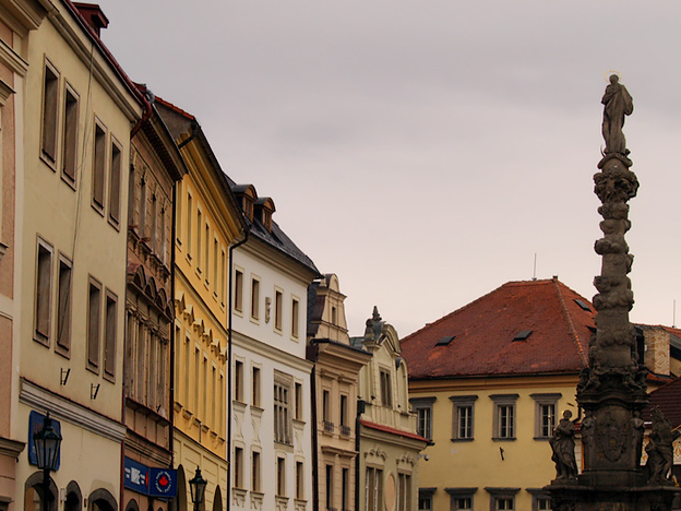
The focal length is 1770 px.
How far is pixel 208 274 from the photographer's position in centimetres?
4868

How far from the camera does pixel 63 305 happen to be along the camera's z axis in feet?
93.9

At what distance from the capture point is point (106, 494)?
31.2 metres

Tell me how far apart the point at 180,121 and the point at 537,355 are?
3544 cm

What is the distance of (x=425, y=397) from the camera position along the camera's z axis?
77394 millimetres

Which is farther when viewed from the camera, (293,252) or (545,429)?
(545,429)

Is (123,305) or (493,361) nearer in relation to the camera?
(123,305)

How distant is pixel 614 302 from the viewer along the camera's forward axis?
1464 inches

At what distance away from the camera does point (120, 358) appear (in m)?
32.9

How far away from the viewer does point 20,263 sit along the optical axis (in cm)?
2592

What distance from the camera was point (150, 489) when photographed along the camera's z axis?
35.9 m

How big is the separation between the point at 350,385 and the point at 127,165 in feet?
110

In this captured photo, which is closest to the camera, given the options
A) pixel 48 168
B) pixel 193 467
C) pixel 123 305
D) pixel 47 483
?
pixel 47 483

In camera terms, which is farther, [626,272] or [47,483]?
[626,272]

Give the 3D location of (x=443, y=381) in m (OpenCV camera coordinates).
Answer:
(4.49, 5.49, 76.92)

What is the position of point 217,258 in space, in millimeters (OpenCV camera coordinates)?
(-3542, 79, 50905)

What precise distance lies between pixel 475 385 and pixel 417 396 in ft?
9.33

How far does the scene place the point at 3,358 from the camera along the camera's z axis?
81.8 ft

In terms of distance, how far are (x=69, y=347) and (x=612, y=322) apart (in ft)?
42.5

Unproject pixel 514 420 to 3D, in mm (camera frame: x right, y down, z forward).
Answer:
(7395, 7024, 74987)

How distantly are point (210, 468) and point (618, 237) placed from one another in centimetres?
1547

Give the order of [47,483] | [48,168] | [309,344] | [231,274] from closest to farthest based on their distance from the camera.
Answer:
1. [47,483]
2. [48,168]
3. [231,274]
4. [309,344]

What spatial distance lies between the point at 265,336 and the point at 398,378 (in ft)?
51.6
